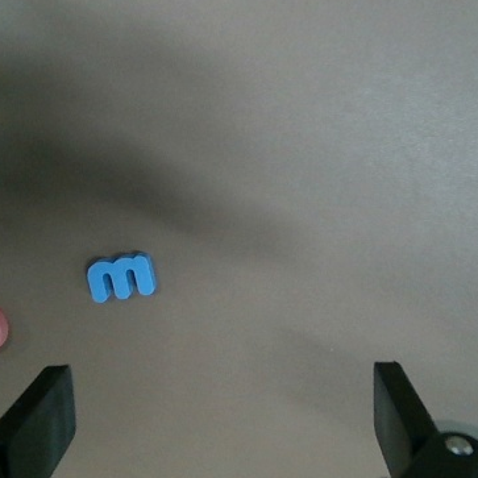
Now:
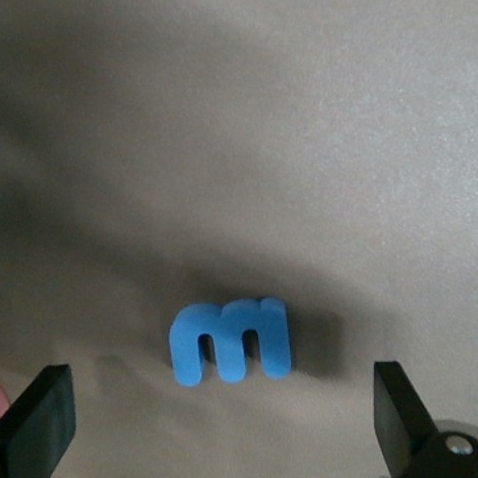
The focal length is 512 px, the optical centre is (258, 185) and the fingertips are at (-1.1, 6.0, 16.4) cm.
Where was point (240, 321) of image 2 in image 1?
[124, 265]
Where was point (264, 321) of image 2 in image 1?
[136, 264]
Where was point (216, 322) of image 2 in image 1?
[111, 267]
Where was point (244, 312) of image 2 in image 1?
[126, 261]
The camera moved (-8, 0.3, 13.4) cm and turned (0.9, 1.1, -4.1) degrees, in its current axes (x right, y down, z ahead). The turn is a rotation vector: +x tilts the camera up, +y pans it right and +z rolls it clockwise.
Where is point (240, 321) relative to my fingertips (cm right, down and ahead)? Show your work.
In image 1: (124, 265)
Lens distortion: small
Corrected for the turn = (124, 265) rotated by (-0.9, -1.1, 4.1) degrees = (107, 263)
Shift in x = 107 - 240 = -133 px
Pixels from centre = 107 - 258 = -151 px
Depth = (focal length × move right - pixels from centre × move ahead) / shift = (512 × (-8) - (-151) × 13.4) / (-133) = (-4096 - (-2023.4)) / (-133) = -2072.6 / (-133) = 15.6 cm
Right of the camera = (x - centre x) × depth / focal length = (240 - 258) × 15.6 / 512 = -0.5 cm
Down from the camera = (y - centre y) × depth / focal length = (321 - 185) × 15.6 / 512 = 4.1 cm
From the fingertips = (right, down, depth) - fingertips = (-0.5, 4.1, 15.6) - (-1.1, 6.0, 16.4) = (0.6, -1.9, -0.8) cm
If I closed now, would that point be between the fingertips? no
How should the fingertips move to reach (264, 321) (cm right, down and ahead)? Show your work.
In image 1: (136, 264)
Lens distortion: small
Corrected for the turn = (136, 264) rotated by (-0.9, -1.1, 4.1) degrees = (120, 263)
Shift in x = 120 - 264 = -144 px
Pixels from centre = 120 - 258 = -138 px
Depth = (focal length × move right - pixels from centre × move ahead) / shift = (512 × (-8) - (-138) × 13.4) / (-144) = (-4096 - (-1849.2)) / (-144) = -2246.8 / (-144) = 15.6 cm
Right of the camera = (x - centre x) × depth / focal length = (264 - 258) × 15.6 / 512 = 0.2 cm
Down from the camera = (y - centre y) × depth / focal length = (321 - 185) × 15.6 / 512 = 4.1 cm
From the fingertips = (right, down, depth) - fingertips = (0.2, 4.1, 15.6) - (-1.1, 6.0, 16.4) = (1.3, -1.9, -0.8) cm
If I closed now, would that point be between the fingertips? no
